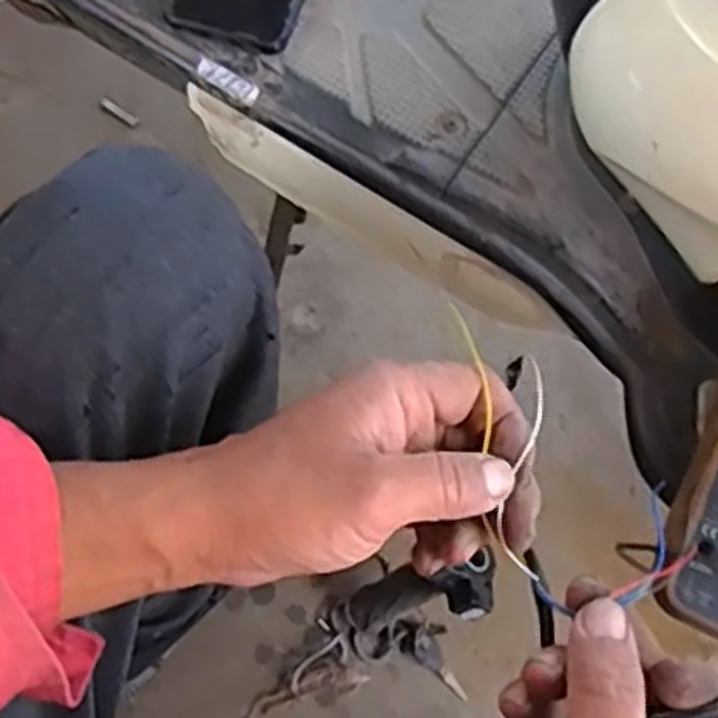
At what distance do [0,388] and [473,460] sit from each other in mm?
187

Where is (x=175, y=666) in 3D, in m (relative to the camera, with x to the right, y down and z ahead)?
(-0.157, 0.260, 0.799)

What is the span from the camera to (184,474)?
0.34m

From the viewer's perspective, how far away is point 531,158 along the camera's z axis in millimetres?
542

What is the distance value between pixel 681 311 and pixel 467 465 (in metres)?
0.25

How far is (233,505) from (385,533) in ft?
0.18

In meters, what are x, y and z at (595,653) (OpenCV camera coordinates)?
(0.082, 0.104, 0.342)

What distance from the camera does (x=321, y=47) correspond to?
1.866ft

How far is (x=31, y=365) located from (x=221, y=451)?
8.6cm

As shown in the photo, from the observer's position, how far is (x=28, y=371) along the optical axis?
1.208 feet

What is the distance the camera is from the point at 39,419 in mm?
370

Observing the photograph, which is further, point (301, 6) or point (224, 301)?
point (301, 6)

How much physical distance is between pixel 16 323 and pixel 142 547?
4.15 inches

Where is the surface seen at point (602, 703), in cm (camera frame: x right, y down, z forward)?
(8.2, 11.7, 33.1)

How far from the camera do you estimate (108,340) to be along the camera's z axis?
1.219 feet

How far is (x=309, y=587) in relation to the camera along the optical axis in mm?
819

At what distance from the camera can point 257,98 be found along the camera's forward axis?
56.7 cm

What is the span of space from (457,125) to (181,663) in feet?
1.67

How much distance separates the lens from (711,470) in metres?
0.51
